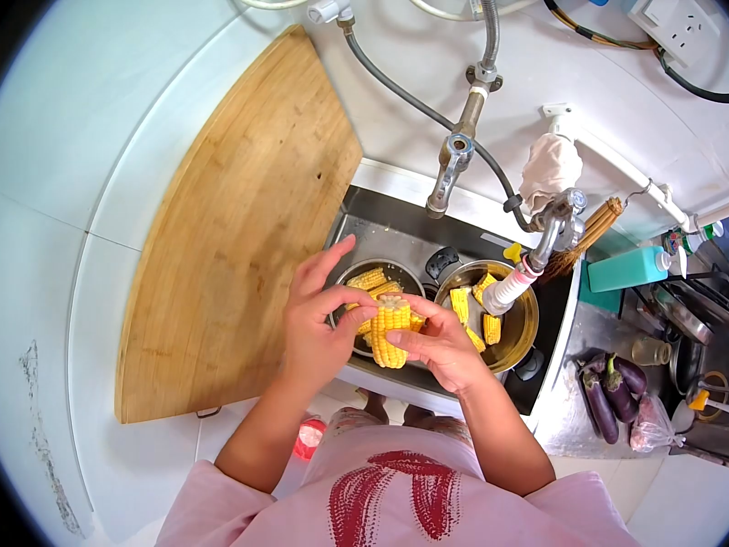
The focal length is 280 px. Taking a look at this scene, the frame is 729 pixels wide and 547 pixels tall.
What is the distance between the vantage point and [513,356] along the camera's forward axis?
566mm

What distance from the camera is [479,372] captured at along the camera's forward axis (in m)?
0.259

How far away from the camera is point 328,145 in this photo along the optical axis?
463 mm

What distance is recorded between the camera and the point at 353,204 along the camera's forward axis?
0.791m

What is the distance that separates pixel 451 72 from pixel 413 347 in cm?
36.2

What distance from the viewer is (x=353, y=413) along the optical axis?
695 millimetres

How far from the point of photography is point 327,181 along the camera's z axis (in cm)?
50.8

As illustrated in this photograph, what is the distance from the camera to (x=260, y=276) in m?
0.416

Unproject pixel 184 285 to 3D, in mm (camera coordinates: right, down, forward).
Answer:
(-214, 14, 281)

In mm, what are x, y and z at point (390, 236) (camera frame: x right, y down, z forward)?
(70, -101, 765)

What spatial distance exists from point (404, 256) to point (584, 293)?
0.480 m

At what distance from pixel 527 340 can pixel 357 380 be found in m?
0.402

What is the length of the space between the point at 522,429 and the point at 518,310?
0.457 meters

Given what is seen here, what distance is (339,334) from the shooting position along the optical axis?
0.249 m

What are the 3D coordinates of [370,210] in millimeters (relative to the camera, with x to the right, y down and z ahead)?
(15, -179, 780)

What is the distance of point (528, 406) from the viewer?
1.618 ft

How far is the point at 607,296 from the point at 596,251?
0.118 metres
